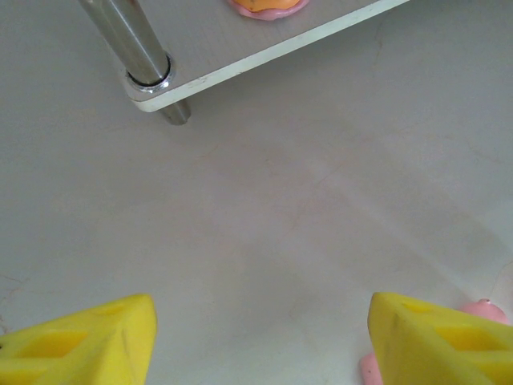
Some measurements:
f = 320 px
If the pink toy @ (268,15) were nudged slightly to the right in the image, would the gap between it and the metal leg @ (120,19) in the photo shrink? no
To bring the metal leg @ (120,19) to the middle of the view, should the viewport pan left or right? left
